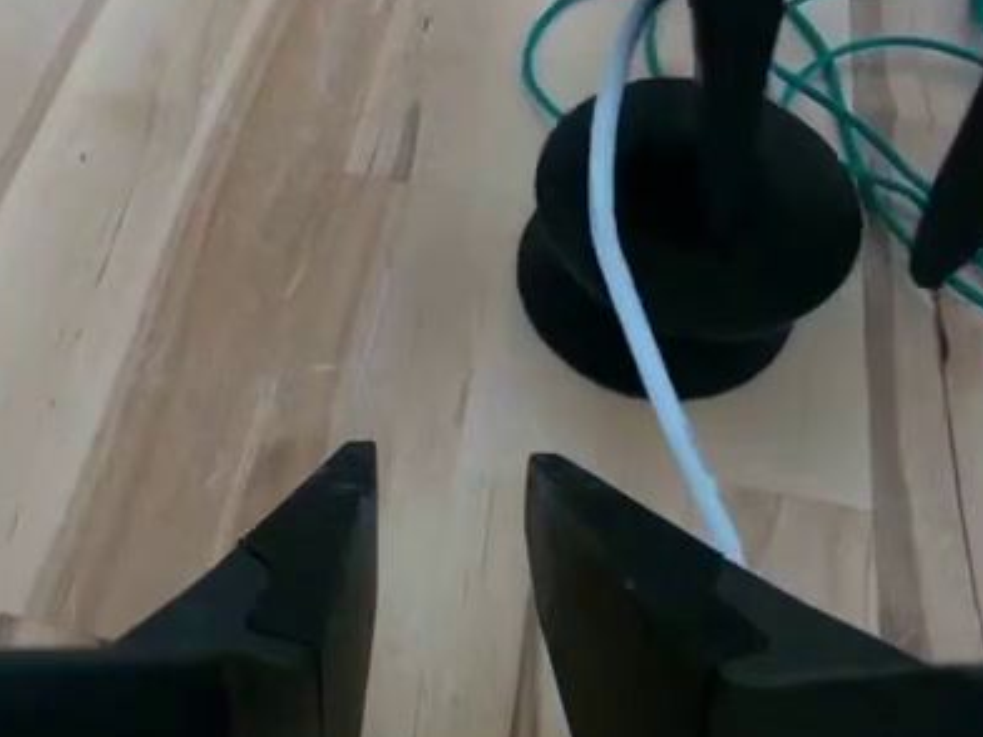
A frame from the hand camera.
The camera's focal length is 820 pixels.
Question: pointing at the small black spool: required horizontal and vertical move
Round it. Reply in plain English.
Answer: 6 cm right and 1 cm up in the gripper's own frame.

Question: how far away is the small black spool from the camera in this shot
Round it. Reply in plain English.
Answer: It's about 16 cm away.

